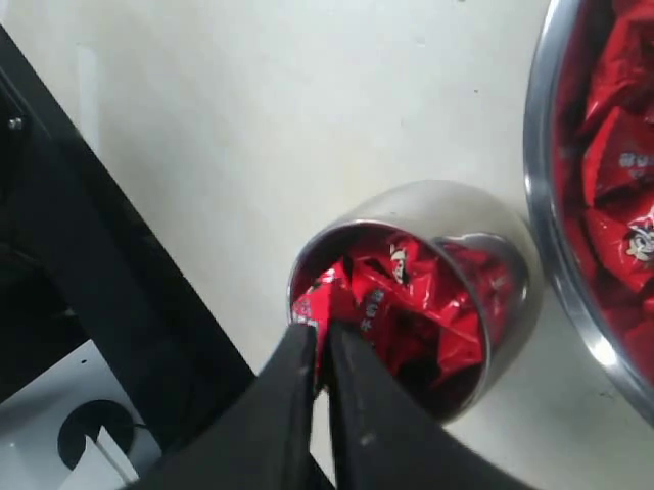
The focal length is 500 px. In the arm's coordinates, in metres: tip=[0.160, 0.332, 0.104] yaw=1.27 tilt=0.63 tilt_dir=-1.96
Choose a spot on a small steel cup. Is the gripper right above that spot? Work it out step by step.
Small steel cup: at (455, 218)
Spot straight below the gripper: (403, 296)
Offset right in the image ≈ 0.005 m
Offset up in the image ≈ 0.021 m
Image right, in the arm's axes = (cos(yaw), sin(yaw)) = (cos(1.27), sin(1.27)) = (0.296, 0.955)
Image up, in the arm's axes = (-sin(yaw), cos(yaw)) = (-0.955, 0.296)
Move = offset right × image right + offset up × image up = 0.005 × (0.296, 0.955) + 0.021 × (-0.955, 0.296) = (-0.019, 0.011) m
New position = tip + move = (0.160, 0.332) + (-0.019, 0.011) = (0.141, 0.343) m
Distance to move = √((-0.019)² + 0.011²) = 0.022 m
Lined up (within 0.02 m)? 0.022 ≥ 0.02, so no
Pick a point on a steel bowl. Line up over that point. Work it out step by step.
Steel bowl: at (577, 25)
Spot straight below the gripper: (403, 296)
Offset right in the image ≈ 0.029 m
Offset up in the image ≈ 0.079 m
Image right, in the arm's axes = (cos(yaw), sin(yaw)) = (cos(1.27), sin(1.27)) = (0.296, 0.955)
Image up, in the arm's axes = (-sin(yaw), cos(yaw)) = (-0.955, 0.296)
Move = offset right × image right + offset up × image up = 0.029 × (0.296, 0.955) + 0.079 × (-0.955, 0.296) = (-0.067, 0.051) m
New position = tip + move = (0.160, 0.332) + (-0.067, 0.051) = (0.093, 0.383) m
Distance to move = √((-0.067)² + 0.051²) = 0.084 m
Lined up to begin with (within 0.02 m)? 0.084 ≥ 0.02, so no
